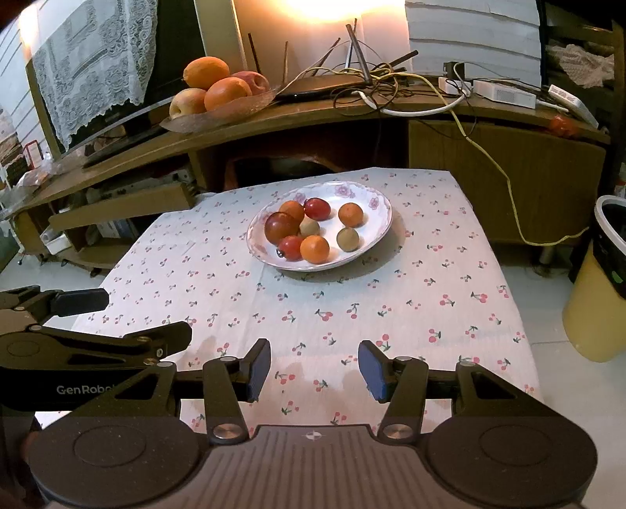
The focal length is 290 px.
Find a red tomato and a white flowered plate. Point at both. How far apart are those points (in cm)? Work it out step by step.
Red tomato: pixel (318, 209), depth ≈ 37.9 cm
White flowered plate: pixel (375, 204), depth ≈ 36.6 cm
Gap in the image plane ≈ 7.4 cm
Depth gap = 37.9 - 36.6 = 1.3 cm
Straight-line distance = √(gap in the image plane² + depth gap²) = √(7.4² + 1.3²) = 7.5 cm
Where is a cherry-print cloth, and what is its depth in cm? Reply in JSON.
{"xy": [429, 294], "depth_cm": 27.4}
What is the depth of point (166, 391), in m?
0.067
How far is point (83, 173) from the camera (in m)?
0.617
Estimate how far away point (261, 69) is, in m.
0.602
